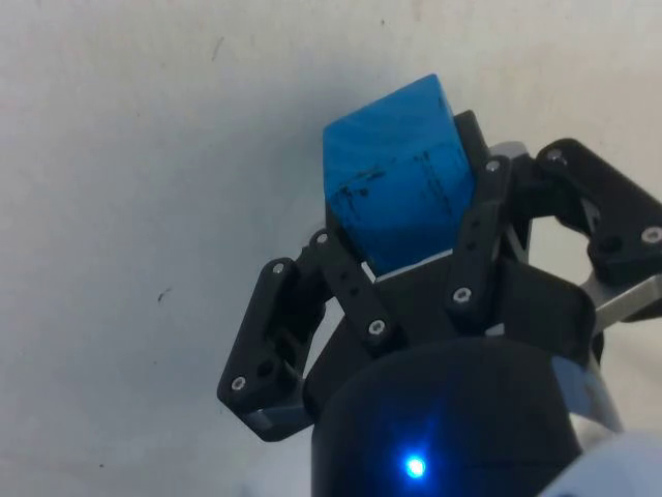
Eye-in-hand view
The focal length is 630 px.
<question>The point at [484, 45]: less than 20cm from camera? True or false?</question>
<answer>false</answer>
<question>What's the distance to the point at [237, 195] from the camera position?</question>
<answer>0.369m</answer>
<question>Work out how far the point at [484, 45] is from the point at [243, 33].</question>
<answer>0.120m</answer>
